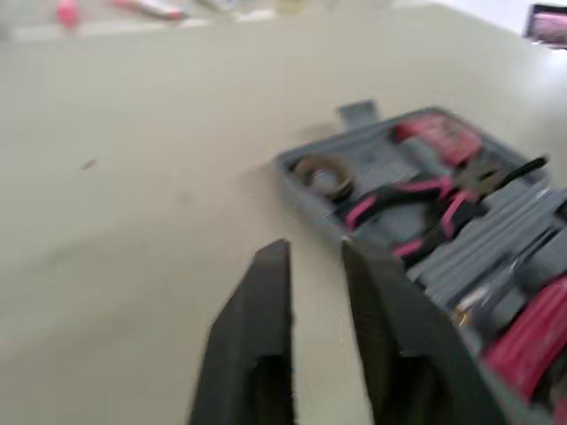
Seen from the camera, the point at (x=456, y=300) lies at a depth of 6.8in.
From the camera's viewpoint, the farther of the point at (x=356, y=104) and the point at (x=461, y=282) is the point at (x=356, y=104).
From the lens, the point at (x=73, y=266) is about 6.7in away.
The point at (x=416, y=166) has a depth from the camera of 10.0in.
